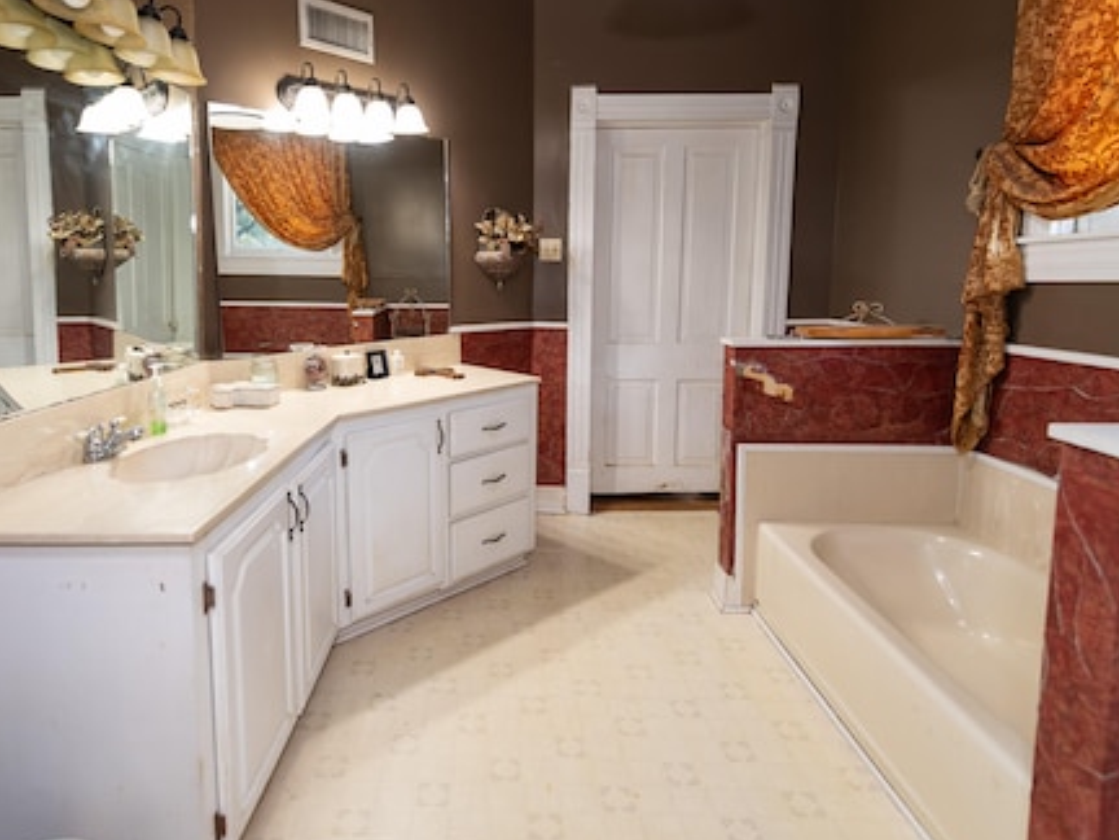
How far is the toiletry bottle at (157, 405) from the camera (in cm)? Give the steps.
Opposite edges: (156, 364), (156, 436)
Physical size ≈ 21.7 cm
Size in the image = 436 − 364 = 72 px
Focal length ≈ 620 px
Depth = focal length × physical size ÷ size in the image = 620 × 21.7 ÷ 72 = 186.9 cm
